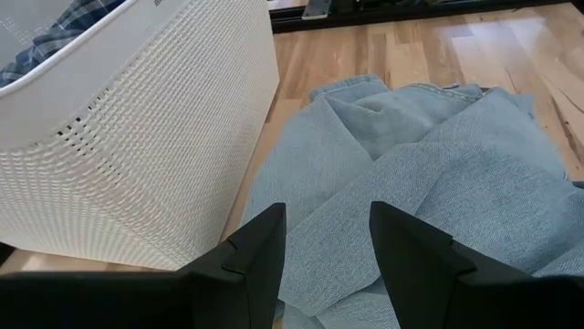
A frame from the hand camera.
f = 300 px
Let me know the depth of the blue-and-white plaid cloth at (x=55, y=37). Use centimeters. 23.2 centimeters
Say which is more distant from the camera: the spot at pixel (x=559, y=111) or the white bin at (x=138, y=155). the spot at pixel (x=559, y=111)
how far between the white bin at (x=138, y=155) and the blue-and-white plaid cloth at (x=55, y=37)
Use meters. 0.141 meters
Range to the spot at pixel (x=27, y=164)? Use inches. 5.9 inches
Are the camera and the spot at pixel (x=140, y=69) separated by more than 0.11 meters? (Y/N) Y
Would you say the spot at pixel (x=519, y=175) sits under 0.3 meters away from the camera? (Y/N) Y
